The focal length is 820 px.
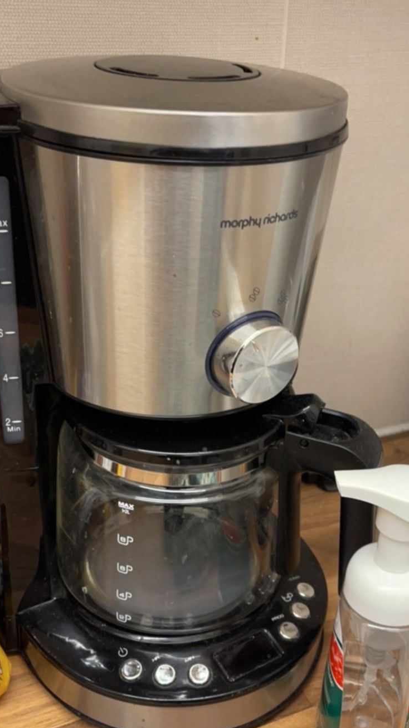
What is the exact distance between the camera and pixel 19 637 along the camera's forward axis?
2.16 feet

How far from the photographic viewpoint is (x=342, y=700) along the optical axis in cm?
56

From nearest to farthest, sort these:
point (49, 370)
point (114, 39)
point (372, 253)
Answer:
point (49, 370) → point (114, 39) → point (372, 253)

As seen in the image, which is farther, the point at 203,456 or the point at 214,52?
the point at 214,52

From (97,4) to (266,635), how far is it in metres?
0.51

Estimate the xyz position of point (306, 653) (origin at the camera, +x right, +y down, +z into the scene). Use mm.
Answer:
(79, 225, 627)

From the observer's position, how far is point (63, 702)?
62 cm

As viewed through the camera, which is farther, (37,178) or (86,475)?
(86,475)

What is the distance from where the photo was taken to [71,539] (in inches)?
25.5

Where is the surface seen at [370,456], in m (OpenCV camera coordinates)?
(0.11, 0.06, 0.53)

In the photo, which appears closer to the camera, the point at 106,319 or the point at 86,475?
the point at 106,319

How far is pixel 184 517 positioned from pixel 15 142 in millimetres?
280

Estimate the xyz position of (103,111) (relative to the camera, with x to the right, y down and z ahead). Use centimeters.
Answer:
(-5, -13, 44)

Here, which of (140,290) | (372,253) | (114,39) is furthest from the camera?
(372,253)

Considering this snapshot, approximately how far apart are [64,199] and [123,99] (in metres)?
0.07

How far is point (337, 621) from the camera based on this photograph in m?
0.54

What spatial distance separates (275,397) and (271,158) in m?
0.18

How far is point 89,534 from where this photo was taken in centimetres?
63

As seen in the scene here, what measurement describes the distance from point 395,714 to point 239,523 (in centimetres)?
17

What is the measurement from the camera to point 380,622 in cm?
51

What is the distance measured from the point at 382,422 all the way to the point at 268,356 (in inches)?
22.1

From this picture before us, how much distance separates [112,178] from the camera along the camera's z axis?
455 millimetres

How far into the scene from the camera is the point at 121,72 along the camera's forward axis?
1.71ft
